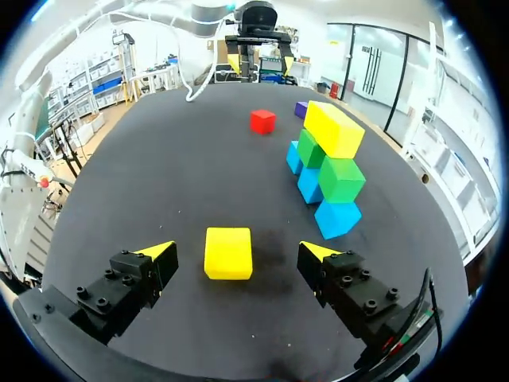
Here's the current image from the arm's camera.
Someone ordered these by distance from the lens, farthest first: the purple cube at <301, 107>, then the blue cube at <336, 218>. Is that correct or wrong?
Correct.
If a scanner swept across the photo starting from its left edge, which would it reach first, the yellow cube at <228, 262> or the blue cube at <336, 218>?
The yellow cube.
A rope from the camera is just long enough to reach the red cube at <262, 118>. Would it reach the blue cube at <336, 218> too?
Yes.
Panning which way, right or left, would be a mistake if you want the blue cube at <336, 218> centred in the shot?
Left.
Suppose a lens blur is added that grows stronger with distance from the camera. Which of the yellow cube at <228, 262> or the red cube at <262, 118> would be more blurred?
The red cube.
